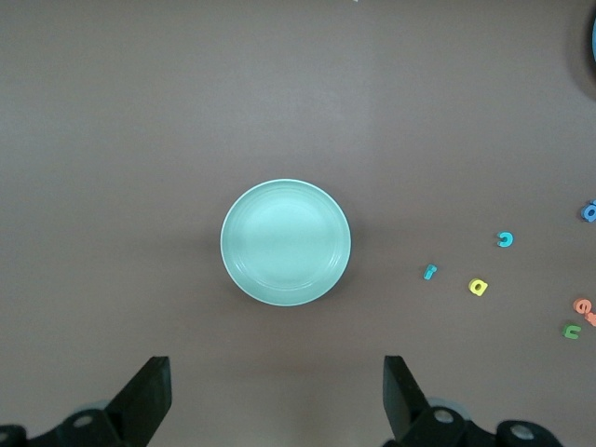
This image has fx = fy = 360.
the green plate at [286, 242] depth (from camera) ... 572 mm
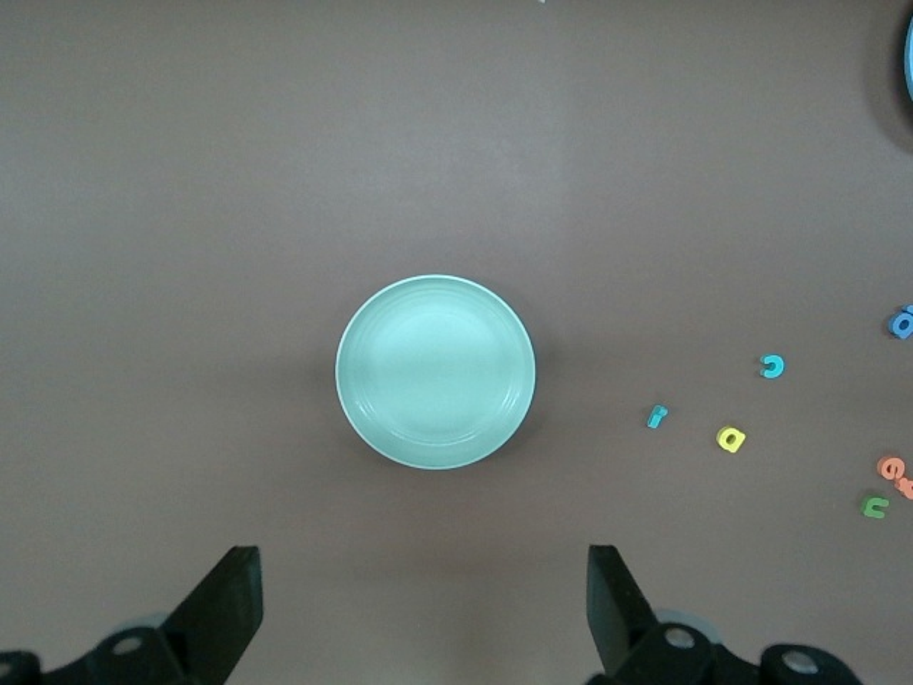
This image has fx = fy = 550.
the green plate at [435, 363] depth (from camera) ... 570 mm
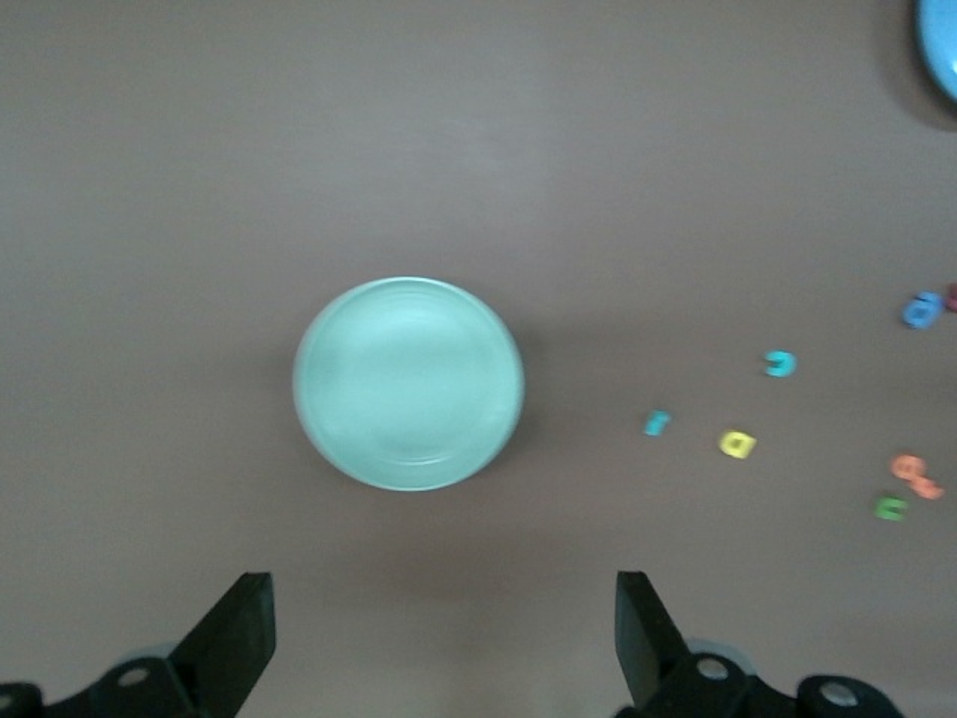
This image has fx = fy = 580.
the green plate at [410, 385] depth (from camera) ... 542 mm
